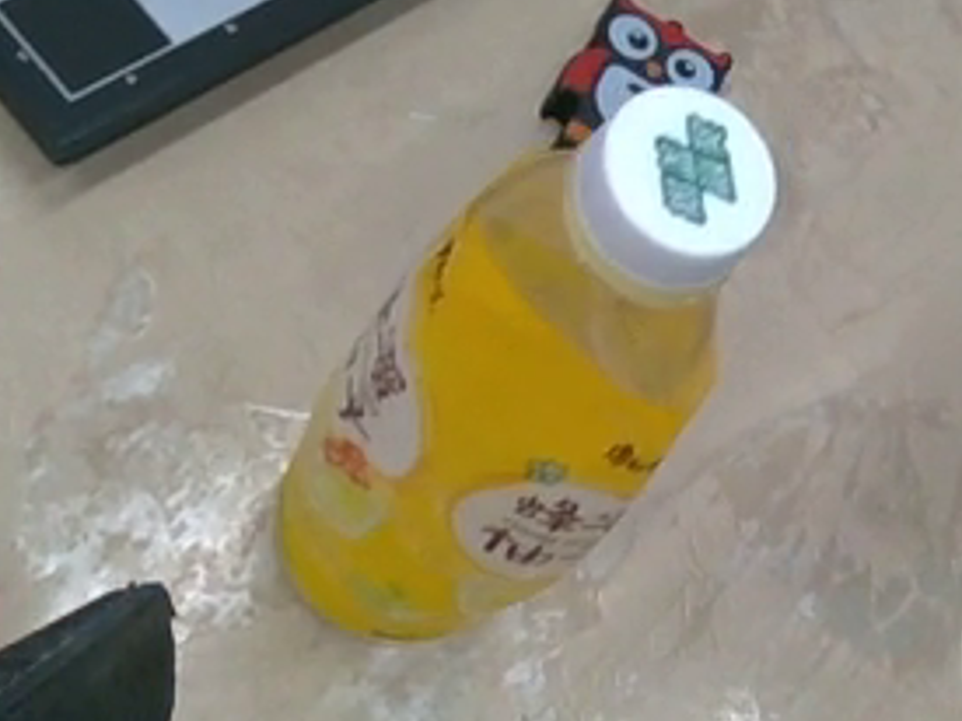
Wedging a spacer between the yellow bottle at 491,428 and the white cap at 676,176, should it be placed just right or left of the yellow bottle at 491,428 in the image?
right

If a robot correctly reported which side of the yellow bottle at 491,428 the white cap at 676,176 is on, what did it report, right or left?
right

